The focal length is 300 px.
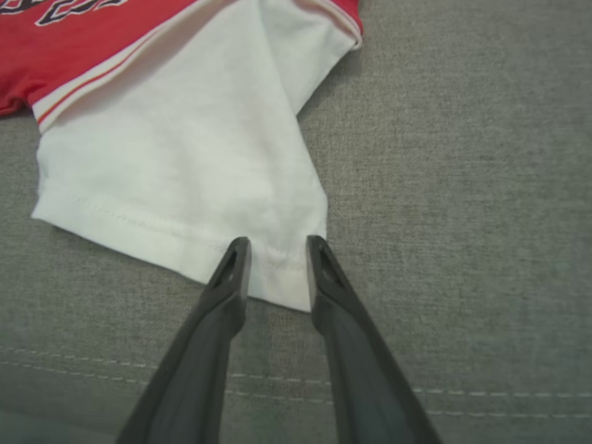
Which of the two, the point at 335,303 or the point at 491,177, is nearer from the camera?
the point at 335,303

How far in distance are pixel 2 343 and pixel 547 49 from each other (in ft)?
0.806

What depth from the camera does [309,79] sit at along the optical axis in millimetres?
118

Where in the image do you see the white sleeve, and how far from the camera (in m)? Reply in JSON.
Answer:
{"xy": [181, 166], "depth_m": 0.114}

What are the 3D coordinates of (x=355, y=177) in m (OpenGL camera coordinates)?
(0.022, 0.017, -0.115)

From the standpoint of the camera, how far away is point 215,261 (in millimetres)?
106

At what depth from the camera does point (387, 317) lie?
0.101 meters

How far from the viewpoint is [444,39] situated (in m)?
0.134

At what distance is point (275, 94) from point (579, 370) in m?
0.130

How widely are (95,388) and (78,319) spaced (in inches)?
1.00

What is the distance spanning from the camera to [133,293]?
107mm

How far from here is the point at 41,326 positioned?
0.106m

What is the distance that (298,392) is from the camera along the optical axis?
0.097 m

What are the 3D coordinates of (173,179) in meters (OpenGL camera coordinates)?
(-0.047, 0.016, -0.114)

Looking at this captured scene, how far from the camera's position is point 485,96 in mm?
120

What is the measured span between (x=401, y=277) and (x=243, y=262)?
0.053 metres
